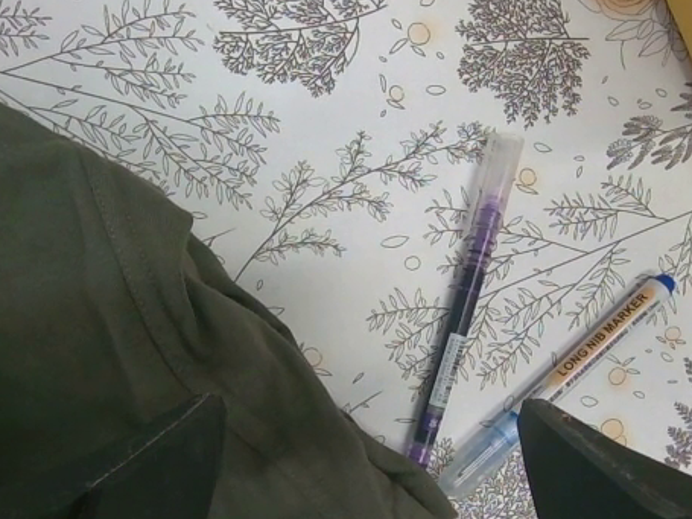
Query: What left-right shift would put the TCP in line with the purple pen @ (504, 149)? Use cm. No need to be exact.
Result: 5 centimeters to the right.
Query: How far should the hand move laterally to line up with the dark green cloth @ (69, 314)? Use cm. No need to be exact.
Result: 9 centimeters to the left.
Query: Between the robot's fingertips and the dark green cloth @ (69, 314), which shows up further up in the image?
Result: The dark green cloth @ (69, 314).
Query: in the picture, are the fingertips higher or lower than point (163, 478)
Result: Higher.
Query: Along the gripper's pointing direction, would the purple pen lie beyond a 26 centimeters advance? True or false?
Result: False.
